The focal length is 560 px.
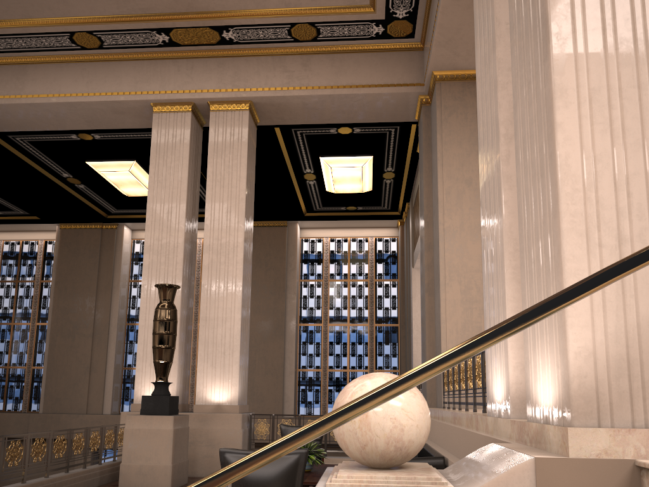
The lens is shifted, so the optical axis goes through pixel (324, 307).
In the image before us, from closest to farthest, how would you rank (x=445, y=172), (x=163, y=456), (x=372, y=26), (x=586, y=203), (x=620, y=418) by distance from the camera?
(x=620, y=418)
(x=586, y=203)
(x=163, y=456)
(x=445, y=172)
(x=372, y=26)

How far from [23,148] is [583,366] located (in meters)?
13.0

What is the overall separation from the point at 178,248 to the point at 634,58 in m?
7.90

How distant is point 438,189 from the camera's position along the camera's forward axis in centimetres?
858

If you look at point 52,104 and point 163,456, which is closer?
point 163,456

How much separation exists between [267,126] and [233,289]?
3498 mm

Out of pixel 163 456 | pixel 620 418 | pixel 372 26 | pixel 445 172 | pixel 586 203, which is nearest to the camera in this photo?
pixel 620 418

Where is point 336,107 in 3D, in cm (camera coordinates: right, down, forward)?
(21, -358, 998)

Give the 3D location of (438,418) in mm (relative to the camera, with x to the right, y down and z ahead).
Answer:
(1378, 1339, 6763)

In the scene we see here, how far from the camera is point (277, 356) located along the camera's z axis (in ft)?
51.9

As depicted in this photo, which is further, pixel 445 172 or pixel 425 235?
pixel 425 235

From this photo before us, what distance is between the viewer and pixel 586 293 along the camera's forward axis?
6.04ft

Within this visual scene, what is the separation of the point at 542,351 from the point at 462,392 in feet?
17.7

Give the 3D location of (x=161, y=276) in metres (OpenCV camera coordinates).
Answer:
(-2.75, -0.53, 9.43)

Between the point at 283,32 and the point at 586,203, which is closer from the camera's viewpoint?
the point at 586,203

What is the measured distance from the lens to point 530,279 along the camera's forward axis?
3.02 m

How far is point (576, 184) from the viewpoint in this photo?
8.46 ft

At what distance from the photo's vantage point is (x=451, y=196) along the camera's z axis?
8.53m

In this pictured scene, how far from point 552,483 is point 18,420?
16.7 meters

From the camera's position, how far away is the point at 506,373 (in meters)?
3.56

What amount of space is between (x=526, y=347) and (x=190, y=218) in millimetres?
7785

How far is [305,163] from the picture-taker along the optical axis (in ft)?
41.9

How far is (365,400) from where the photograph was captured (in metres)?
1.84
